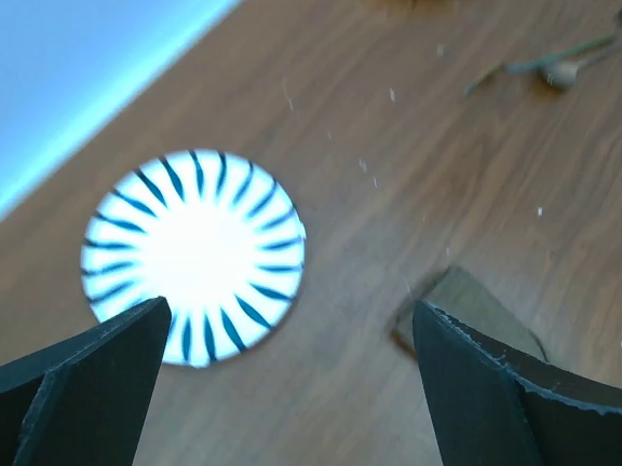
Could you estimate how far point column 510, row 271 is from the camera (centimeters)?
Looks like 39.5 centimeters.
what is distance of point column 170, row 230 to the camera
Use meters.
The camera is 0.397 meters from point column 170, row 230.
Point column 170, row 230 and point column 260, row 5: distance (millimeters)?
Looks like 294 millimeters.
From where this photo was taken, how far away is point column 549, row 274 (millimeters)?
Depth: 395 millimeters.
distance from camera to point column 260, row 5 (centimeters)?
49.9 centimeters or so.
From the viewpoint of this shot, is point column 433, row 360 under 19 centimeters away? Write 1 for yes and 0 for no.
1
